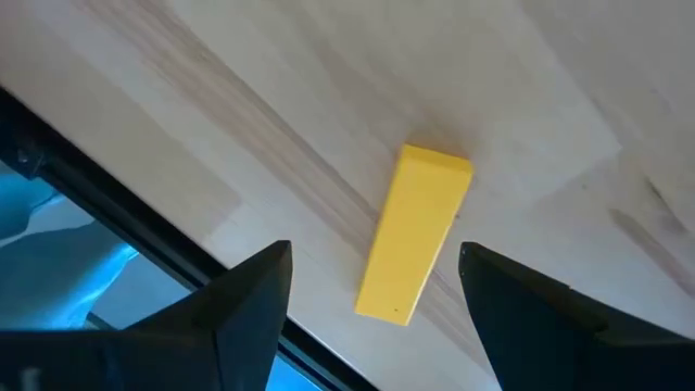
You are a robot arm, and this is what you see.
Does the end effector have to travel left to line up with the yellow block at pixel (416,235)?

nope

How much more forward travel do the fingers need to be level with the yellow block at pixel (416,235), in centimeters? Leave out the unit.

3.6

